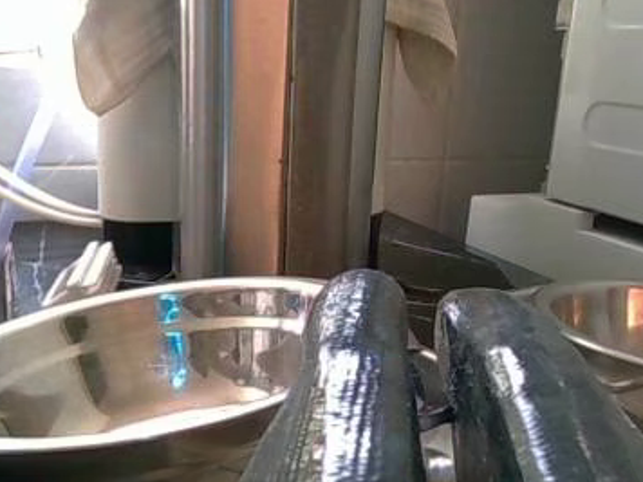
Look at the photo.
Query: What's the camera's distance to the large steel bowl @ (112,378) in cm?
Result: 25.4 cm, roughly.
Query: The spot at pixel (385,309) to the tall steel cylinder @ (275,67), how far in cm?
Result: The distance is about 30.2 cm.
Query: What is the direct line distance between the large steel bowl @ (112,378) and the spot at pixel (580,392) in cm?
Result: Close to 21.3 cm.
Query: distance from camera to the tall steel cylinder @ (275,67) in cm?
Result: I'd estimate 37.1 cm.
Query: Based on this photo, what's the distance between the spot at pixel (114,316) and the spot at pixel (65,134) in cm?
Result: Looks like 34.3 cm.
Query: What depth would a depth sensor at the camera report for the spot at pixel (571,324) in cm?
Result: 32.6 cm, roughly.
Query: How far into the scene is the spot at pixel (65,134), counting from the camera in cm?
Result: Maybe 56.6 cm.
